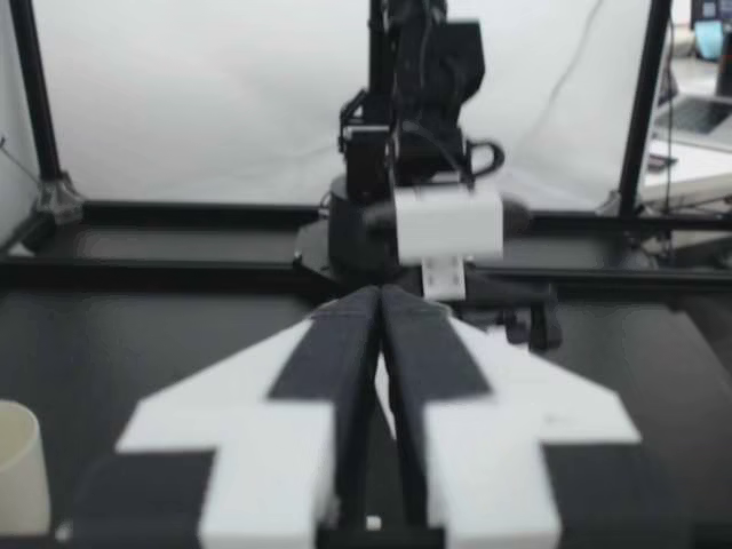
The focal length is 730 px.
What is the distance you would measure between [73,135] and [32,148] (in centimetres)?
5.1

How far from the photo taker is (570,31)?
2.815 feet

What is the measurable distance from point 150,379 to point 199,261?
0.618ft

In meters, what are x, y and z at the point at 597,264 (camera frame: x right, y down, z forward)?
(0.235, -0.006, 0.823)

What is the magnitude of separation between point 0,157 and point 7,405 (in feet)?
1.485

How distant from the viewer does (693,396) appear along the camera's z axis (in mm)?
607

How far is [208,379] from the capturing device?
0.246 ft

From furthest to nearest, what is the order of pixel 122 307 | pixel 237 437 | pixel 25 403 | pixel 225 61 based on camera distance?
pixel 225 61
pixel 122 307
pixel 25 403
pixel 237 437

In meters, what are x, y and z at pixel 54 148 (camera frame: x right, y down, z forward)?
(-0.411, -0.151, 0.897)

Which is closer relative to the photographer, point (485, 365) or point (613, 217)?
point (485, 365)

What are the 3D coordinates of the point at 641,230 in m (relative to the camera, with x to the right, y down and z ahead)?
(0.319, -0.050, 0.921)

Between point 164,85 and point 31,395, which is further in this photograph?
point 164,85

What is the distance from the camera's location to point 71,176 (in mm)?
932

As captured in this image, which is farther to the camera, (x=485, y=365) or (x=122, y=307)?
(x=122, y=307)

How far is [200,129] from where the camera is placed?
2.978 feet

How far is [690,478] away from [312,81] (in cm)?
60.7

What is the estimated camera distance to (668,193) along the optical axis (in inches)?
41.23

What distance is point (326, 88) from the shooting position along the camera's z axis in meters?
0.888

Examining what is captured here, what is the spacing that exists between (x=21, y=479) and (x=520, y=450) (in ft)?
1.419

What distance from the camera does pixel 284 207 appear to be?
90.5cm

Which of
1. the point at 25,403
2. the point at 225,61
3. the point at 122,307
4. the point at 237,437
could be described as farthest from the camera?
the point at 225,61

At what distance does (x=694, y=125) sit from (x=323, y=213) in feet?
2.485

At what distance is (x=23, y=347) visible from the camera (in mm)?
641
